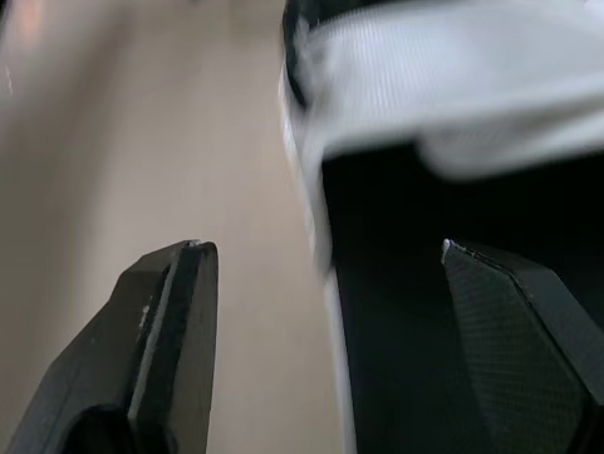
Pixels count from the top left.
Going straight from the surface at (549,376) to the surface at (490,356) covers 0.017m.
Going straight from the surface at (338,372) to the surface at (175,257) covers 0.089m.
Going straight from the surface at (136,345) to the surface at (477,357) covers 0.059m.
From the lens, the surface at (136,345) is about 0.063m away.
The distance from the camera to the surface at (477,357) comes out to 0.088m.
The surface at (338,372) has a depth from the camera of 0.153m.
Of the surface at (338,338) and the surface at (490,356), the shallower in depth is the surface at (490,356).
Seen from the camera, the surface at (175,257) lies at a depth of 0.080m.
